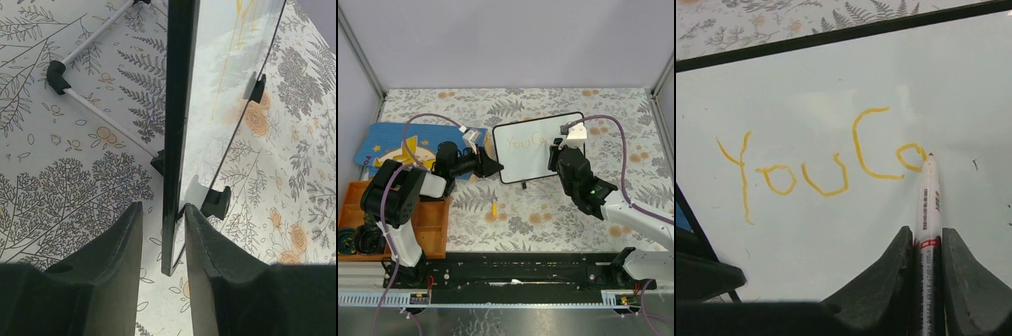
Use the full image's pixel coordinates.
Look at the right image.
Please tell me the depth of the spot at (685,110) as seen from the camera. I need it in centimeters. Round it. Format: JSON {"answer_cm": 25}
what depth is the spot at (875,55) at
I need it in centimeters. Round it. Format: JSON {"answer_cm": 21}
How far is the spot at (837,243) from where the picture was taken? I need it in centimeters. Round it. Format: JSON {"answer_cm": 27}
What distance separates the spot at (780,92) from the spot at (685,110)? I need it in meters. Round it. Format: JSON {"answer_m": 0.06}
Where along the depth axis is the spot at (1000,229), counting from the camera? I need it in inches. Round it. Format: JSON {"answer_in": 10}
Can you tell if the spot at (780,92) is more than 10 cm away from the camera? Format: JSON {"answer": true}
